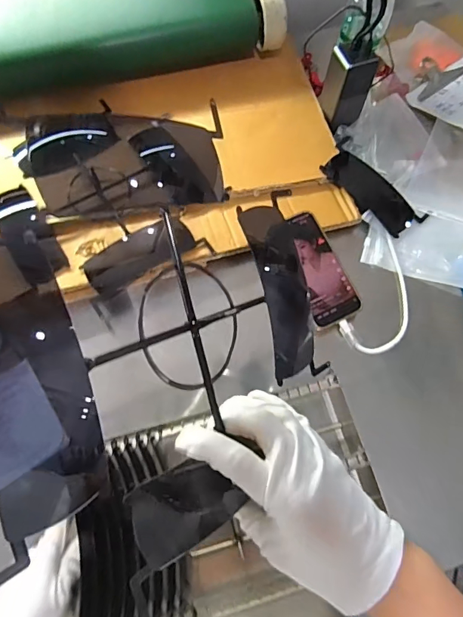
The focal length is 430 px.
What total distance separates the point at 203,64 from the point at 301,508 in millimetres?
714

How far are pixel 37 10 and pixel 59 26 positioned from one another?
35 mm

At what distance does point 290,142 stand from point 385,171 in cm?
15.5

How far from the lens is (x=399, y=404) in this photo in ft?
1.896

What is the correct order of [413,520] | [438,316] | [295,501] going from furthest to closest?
1. [438,316]
2. [413,520]
3. [295,501]

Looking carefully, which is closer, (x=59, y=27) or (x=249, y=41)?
(x=59, y=27)

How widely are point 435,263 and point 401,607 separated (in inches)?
18.01

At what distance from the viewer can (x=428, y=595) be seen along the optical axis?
11.06 inches

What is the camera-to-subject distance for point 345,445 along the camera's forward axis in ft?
1.708

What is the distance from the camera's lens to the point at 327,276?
1.917ft

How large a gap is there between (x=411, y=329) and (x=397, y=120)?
335 millimetres

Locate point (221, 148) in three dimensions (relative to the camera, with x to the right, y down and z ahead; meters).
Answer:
(-0.015, -0.241, 0.652)

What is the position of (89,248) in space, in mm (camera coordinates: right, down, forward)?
(-195, -83, 595)

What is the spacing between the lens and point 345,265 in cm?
63.4

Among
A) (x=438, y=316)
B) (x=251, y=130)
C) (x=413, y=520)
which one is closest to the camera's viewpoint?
(x=413, y=520)

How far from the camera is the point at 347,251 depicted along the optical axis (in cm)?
64.2

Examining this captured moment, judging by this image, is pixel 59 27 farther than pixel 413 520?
Yes

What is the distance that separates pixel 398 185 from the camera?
2.210ft

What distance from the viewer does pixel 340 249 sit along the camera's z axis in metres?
0.644

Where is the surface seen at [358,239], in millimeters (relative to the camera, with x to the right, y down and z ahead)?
(190, -102, 646)

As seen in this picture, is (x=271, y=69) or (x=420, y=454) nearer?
(x=420, y=454)

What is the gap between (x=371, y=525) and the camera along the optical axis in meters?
0.287

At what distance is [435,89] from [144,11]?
489 millimetres
